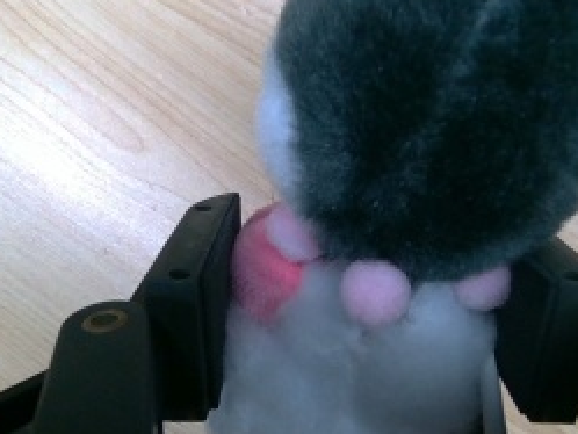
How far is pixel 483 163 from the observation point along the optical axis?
6.9cm

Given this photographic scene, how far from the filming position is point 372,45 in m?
0.07

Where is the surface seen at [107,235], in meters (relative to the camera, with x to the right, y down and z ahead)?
(-0.067, 0.007, 0.189)

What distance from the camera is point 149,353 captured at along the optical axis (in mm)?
66

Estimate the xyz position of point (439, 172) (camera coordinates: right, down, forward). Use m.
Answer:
(0.021, -0.006, 0.070)

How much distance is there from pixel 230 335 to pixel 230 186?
0.10 metres

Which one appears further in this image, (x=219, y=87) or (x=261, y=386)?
(x=219, y=87)

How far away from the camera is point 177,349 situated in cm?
7.7

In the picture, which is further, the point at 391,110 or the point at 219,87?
the point at 219,87

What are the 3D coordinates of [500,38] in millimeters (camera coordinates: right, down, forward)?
(26, -22, 62)

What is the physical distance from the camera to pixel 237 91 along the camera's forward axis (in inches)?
7.15

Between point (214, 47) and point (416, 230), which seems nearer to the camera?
point (416, 230)

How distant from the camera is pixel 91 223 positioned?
18.9cm

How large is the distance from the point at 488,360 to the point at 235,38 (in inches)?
5.49

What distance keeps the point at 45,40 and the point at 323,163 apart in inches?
6.10

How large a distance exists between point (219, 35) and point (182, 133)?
0.122 feet

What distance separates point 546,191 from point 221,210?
60mm

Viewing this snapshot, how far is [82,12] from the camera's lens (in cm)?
18.3

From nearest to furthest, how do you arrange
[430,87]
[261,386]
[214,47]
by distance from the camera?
[430,87] → [261,386] → [214,47]

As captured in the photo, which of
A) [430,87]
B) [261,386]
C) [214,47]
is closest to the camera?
[430,87]

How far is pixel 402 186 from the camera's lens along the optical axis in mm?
72

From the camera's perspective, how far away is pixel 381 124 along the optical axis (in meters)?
0.07

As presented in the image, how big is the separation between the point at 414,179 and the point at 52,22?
0.543 feet
